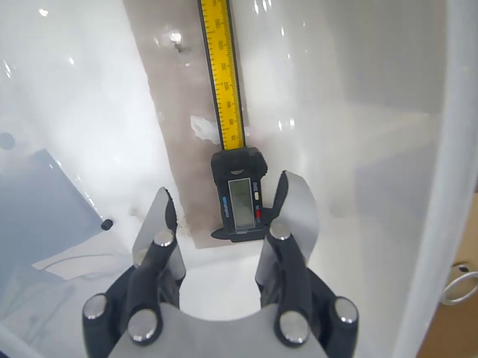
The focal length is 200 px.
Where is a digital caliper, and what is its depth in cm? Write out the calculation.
Position in the image: (240, 200)
Opposite edges: (230, 18), (244, 240)
Apparent size = √((244 − 230)² + (240 − 18)²) = 222 px
Physical size ≈ 13.0 cm
Depth = focal length × physical size ÷ apparent size = 200 × 13.0 ÷ 222 = 11.7 cm
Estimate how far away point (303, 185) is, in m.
0.10
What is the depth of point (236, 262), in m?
0.19
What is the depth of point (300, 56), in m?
0.11
